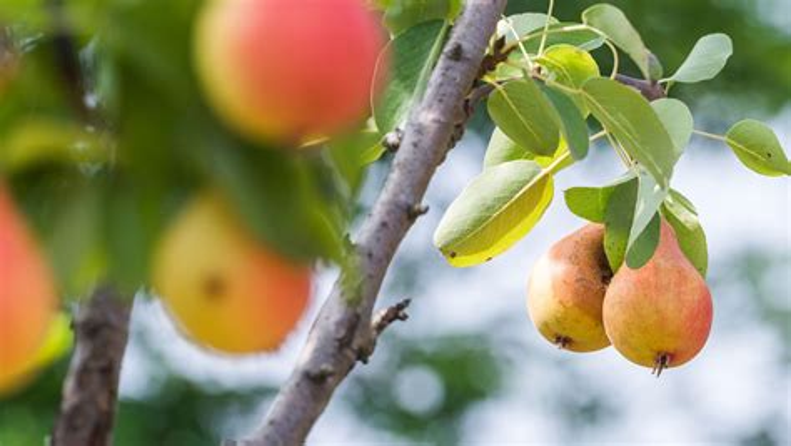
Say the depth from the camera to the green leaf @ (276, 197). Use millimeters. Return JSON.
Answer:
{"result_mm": 926}
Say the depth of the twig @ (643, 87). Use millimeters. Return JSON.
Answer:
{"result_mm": 1781}
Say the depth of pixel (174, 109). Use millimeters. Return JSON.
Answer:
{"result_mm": 919}
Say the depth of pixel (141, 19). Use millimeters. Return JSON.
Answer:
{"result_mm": 921}
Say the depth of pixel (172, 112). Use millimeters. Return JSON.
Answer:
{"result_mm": 919}
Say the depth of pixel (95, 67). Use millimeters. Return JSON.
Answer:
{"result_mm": 963}
